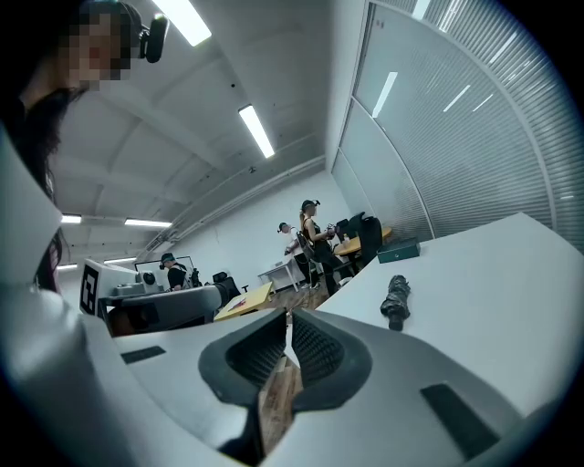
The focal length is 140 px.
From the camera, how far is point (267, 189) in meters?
3.599

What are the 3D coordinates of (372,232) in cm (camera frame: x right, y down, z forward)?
(69.0, -3.8, 109.8)

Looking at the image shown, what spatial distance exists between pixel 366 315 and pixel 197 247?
15.416 feet

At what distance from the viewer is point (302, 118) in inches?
99.98

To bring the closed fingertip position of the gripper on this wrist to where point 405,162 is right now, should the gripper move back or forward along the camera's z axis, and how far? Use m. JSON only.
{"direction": "forward", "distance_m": 0.908}

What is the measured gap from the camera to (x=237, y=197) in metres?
3.117

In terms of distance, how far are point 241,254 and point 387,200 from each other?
3488 mm

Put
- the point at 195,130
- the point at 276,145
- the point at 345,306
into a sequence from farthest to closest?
the point at 276,145 > the point at 195,130 > the point at 345,306

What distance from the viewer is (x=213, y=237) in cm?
374.6

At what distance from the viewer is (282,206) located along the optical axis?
353.4 centimetres

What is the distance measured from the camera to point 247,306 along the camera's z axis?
3.744ft

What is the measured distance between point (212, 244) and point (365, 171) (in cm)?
415.5

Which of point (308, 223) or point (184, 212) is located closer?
point (308, 223)

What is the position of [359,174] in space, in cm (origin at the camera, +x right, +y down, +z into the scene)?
(107.3, -100.6, 200.9)

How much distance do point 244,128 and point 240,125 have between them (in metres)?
0.104

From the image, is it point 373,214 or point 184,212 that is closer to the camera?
point 373,214

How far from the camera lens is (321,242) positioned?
1854 millimetres

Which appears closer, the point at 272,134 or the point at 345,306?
the point at 345,306

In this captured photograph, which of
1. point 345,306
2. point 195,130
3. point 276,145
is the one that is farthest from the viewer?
point 276,145

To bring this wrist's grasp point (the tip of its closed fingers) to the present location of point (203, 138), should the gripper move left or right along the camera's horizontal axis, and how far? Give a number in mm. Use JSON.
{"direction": "left", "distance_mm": 1742}

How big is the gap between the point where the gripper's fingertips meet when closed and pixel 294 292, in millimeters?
3205

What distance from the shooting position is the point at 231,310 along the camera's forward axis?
1189mm

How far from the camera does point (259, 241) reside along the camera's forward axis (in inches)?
140.59

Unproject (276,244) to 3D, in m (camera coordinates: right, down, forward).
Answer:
(-0.435, 0.217, 3.515)

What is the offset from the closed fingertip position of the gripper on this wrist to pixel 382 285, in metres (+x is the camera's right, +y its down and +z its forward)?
(0.407, 0.163, 0.428)

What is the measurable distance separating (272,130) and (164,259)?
319.7 centimetres

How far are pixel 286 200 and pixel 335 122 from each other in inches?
83.39
